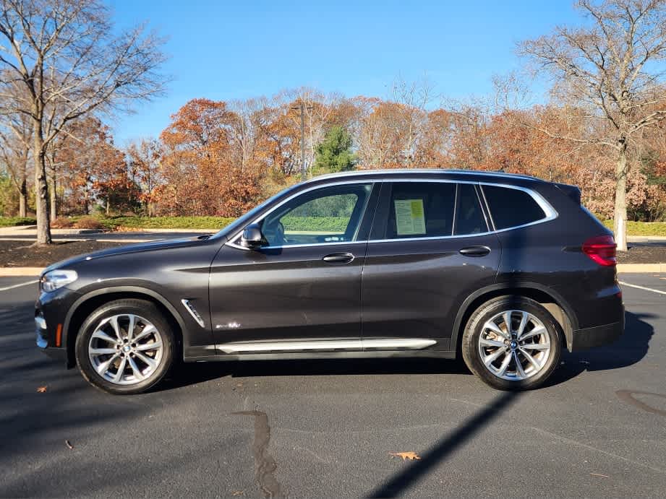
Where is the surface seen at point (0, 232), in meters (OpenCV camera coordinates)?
(-17.72, -0.92, 28.80)

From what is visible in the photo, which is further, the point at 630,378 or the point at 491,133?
the point at 491,133

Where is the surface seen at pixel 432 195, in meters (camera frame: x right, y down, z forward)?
(0.88, -0.48, 4.81)

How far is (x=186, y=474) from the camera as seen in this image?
3.18 metres

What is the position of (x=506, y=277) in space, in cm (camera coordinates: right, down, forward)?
(148, 24, 461)

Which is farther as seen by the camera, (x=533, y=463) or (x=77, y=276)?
(x=77, y=276)

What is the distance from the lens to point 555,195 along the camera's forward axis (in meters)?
4.85

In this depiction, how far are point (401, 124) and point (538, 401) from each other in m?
36.3

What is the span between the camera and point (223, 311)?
178 inches

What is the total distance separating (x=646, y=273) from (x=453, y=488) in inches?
522

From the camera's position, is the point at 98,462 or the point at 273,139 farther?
the point at 273,139

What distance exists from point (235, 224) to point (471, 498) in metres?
2.91

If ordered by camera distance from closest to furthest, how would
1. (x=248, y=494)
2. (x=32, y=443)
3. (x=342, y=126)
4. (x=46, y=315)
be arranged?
(x=248, y=494) → (x=32, y=443) → (x=46, y=315) → (x=342, y=126)

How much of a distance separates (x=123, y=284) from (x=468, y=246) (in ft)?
9.62

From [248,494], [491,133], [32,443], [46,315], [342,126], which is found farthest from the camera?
[342,126]

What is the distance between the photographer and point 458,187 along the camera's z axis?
487 centimetres

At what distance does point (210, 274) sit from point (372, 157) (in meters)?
39.6

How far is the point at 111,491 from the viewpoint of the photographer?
9.82ft

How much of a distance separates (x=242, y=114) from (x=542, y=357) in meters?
51.2

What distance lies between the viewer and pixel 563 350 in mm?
6152

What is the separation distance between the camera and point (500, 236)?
4703mm

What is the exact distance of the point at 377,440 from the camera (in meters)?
3.66

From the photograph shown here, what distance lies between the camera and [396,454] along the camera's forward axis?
11.3ft
